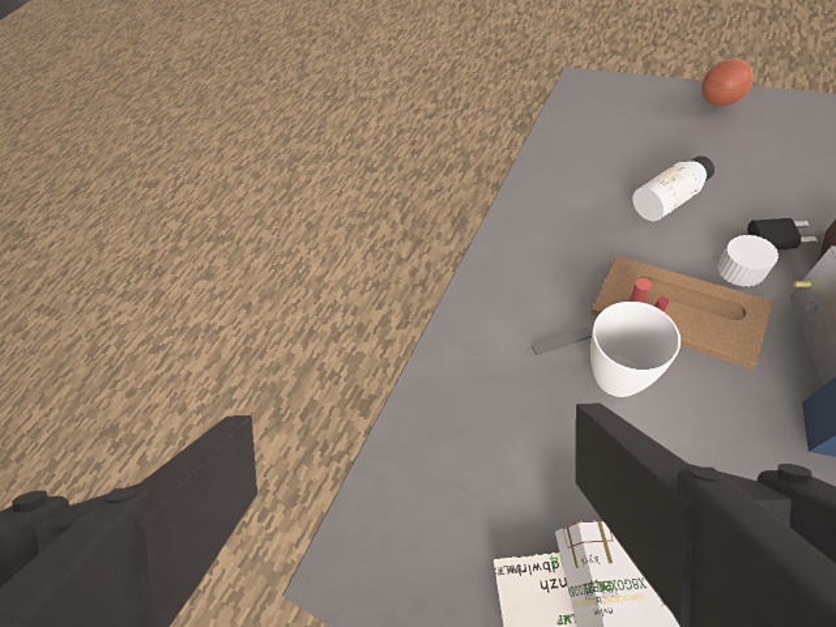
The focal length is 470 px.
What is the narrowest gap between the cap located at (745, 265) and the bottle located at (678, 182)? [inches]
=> Approx. 2.8 inches.
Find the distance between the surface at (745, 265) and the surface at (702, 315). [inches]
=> Approx. 2.6 inches.
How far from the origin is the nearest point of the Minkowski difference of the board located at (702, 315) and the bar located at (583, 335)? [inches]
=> Approx. 0.7 inches.
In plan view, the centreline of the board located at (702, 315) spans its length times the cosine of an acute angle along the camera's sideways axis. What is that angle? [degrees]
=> Approx. 30 degrees.
